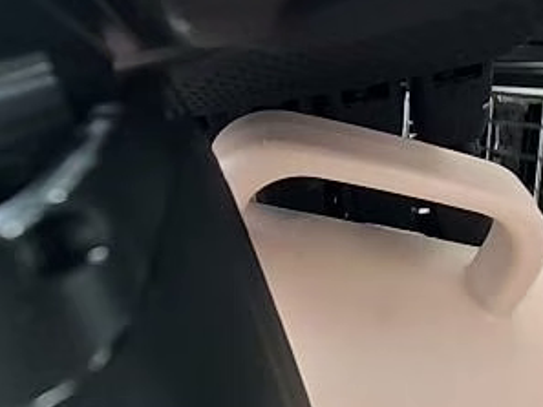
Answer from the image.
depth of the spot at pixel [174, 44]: 63 millimeters
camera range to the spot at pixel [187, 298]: 66 millimeters
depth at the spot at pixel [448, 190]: 106 millimeters
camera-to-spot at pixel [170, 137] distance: 66 millimeters
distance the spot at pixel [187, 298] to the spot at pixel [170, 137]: 19 millimeters
